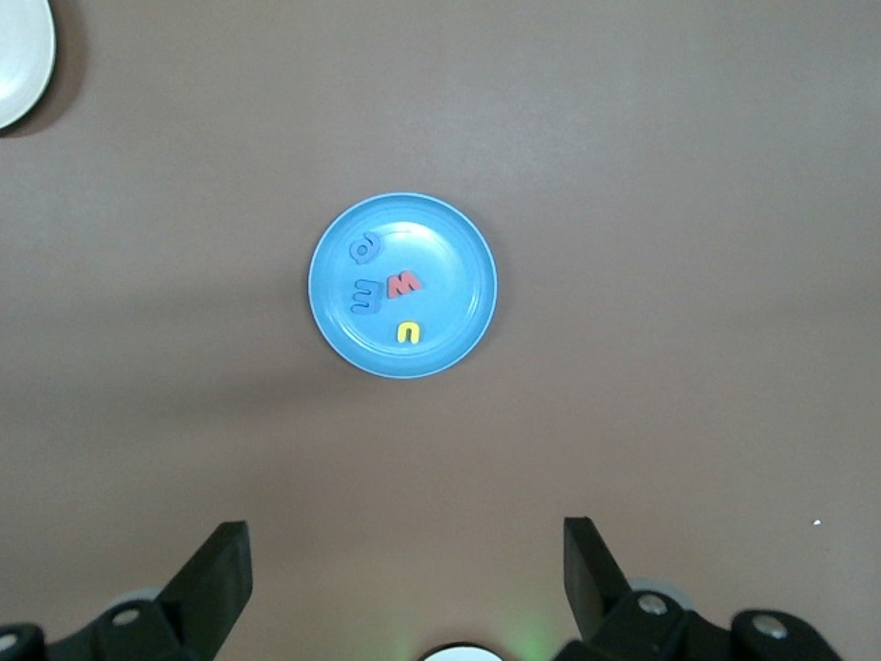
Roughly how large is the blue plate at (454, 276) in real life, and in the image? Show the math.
True span ≈ 19.8 cm
Edge pixels: (309, 285), (497, 285)
Span in the image = 497 − 309 = 188 px
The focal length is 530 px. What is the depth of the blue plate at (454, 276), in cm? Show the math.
Distance = focal length × true span ÷ span in the image = 530 × 19.8 ÷ 188 = 55.8 cm
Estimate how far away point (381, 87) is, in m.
0.535
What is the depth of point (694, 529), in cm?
68.2
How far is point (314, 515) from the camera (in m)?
0.638
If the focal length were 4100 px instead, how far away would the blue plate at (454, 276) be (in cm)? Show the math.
Distance = focal length × true span ÷ span in the image = 4100 × 19.8 ÷ 188 = 431.8 cm
